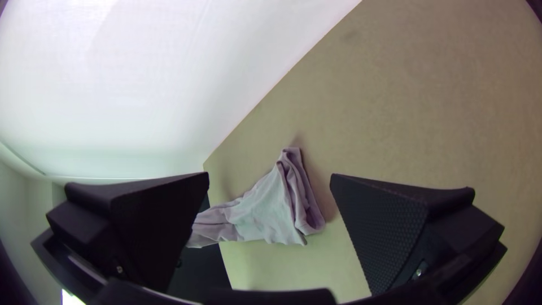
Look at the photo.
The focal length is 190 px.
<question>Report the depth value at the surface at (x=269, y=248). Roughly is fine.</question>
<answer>46 cm</answer>
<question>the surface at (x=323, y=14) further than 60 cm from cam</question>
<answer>nope</answer>
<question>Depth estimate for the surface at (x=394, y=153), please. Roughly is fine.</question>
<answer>22 cm</answer>
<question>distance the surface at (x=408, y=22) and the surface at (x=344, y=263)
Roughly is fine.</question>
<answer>40 cm</answer>
